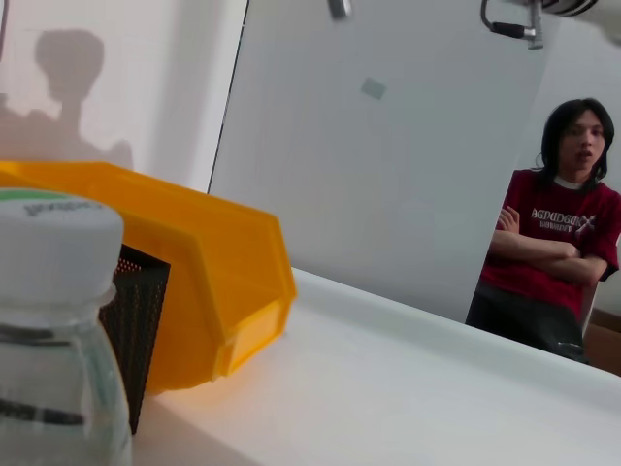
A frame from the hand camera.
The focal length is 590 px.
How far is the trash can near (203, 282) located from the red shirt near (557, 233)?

Approximately 1758 mm.

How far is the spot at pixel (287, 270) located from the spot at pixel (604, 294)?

Approximately 2270 mm.

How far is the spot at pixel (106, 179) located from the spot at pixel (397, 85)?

Approximately 408 mm.

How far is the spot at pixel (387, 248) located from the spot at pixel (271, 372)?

Approximately 365 mm.

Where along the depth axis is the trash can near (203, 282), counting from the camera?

About 375 mm from the camera.

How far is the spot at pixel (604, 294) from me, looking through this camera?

It's roughly 2400 mm from the lens.

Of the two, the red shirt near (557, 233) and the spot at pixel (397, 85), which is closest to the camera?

The spot at pixel (397, 85) is nearer the lens.

